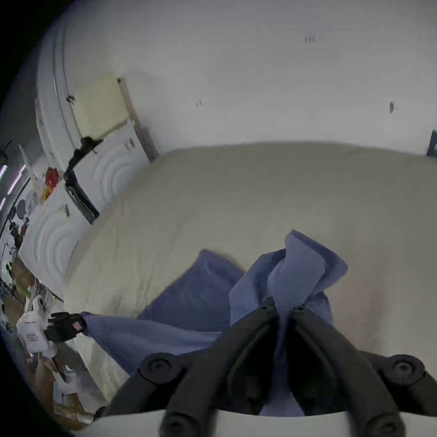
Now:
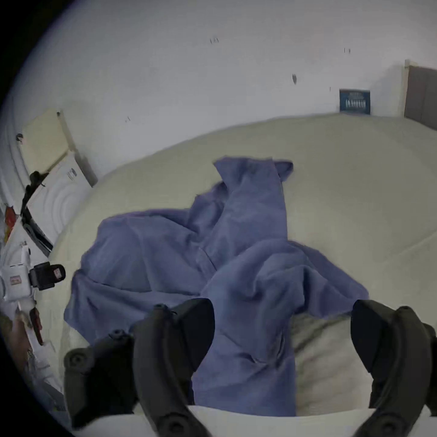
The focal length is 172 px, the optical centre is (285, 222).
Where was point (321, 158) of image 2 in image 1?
[417, 239]
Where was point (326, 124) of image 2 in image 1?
[418, 178]
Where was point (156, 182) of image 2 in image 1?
[232, 199]
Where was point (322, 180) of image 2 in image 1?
[415, 275]
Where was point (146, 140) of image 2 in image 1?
[217, 130]
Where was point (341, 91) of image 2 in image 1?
[434, 132]
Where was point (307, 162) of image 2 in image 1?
[405, 242]
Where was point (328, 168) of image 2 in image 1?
[421, 259]
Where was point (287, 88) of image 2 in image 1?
[382, 116]
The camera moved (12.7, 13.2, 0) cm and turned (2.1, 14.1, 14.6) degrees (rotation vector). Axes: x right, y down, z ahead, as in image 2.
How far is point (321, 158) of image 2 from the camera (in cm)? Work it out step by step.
Match in image 1: (417, 239)
Lens distortion: too large to triangulate
Depth: about 36.7 cm
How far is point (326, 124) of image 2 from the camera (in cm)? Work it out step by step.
Match in image 1: (418, 178)
Lens distortion: too large to triangulate
Depth: about 55.6 cm
